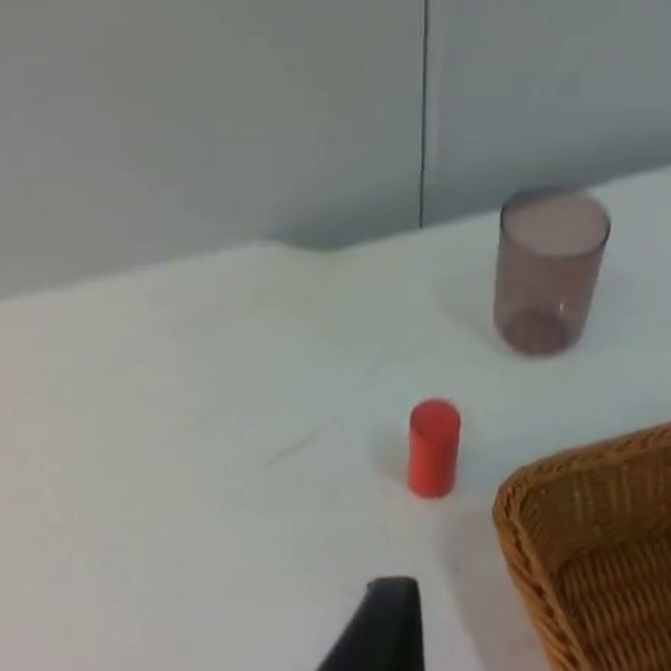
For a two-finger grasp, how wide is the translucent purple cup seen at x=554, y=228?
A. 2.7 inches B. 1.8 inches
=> A
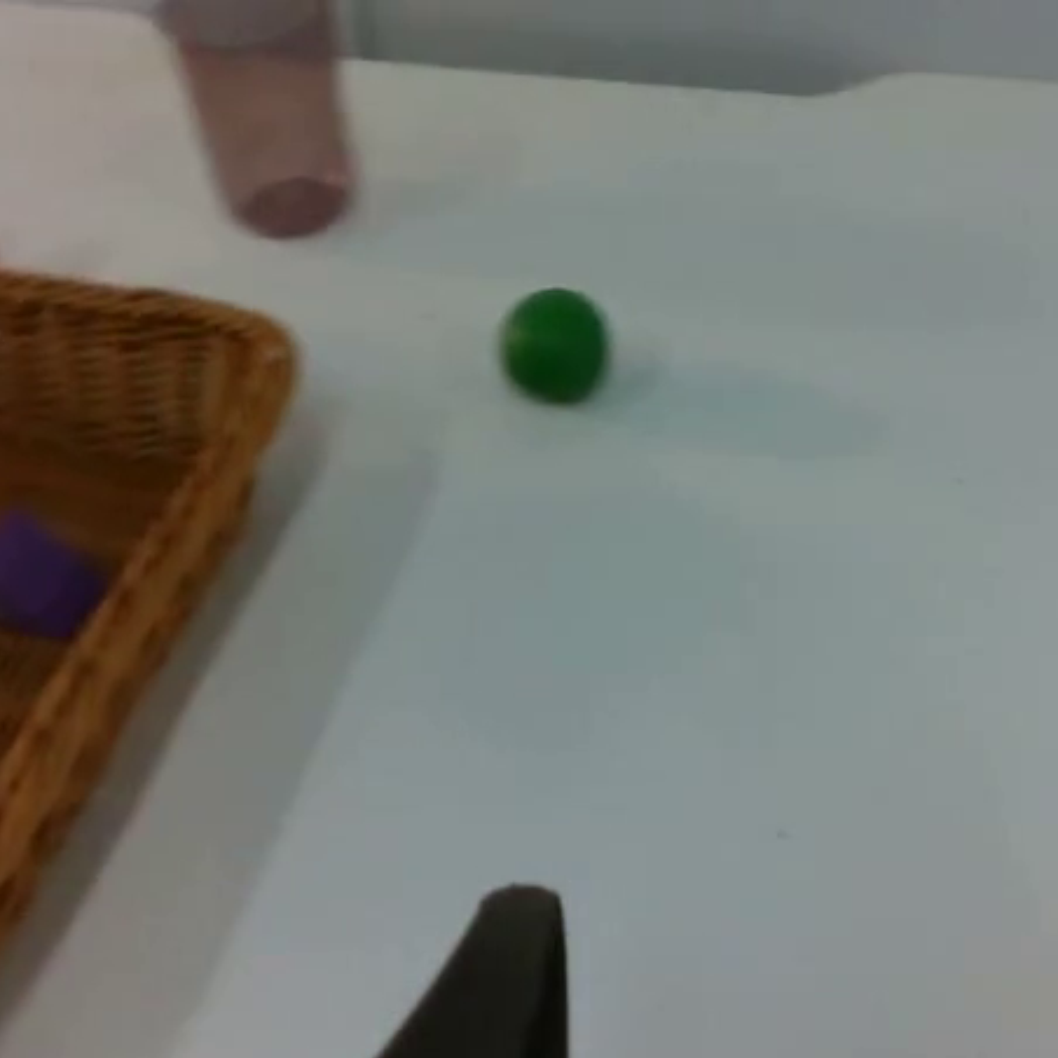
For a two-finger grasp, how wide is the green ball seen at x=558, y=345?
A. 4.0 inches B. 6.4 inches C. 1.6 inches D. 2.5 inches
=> C
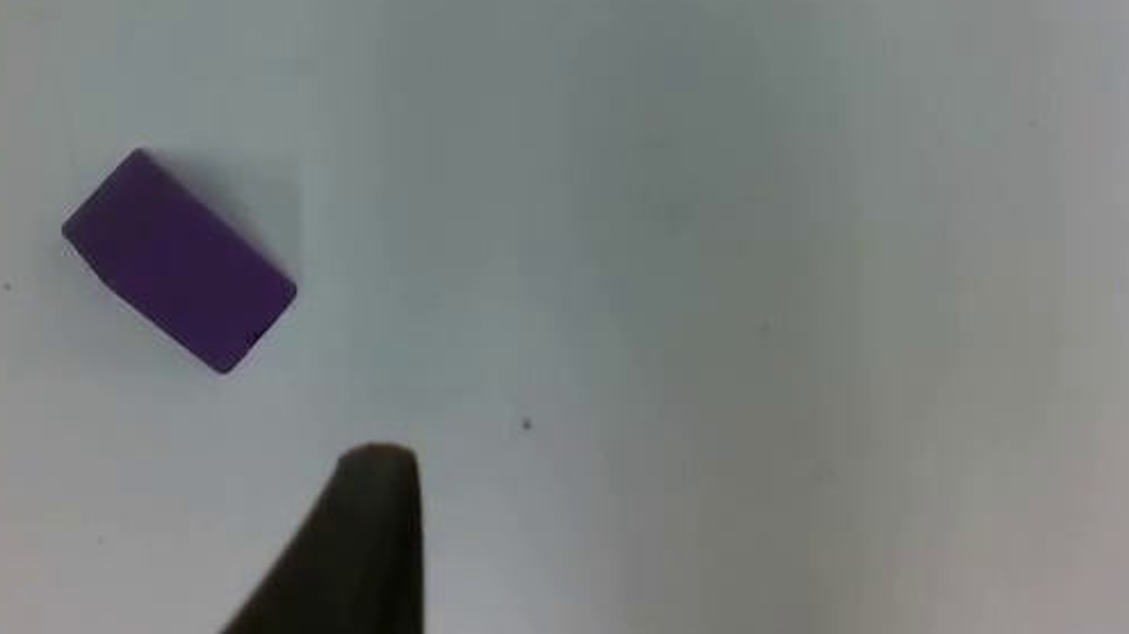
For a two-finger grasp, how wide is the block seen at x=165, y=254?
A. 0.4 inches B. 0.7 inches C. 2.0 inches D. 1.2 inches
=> D
